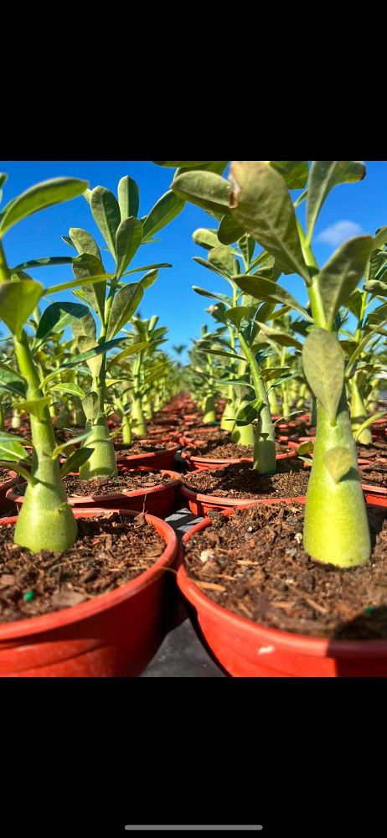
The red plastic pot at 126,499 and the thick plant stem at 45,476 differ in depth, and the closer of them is the thick plant stem.
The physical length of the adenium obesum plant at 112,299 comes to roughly 23.7 centimetres.
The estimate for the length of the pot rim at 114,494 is 13.2 centimetres.
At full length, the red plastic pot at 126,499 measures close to 13.8 centimetres.
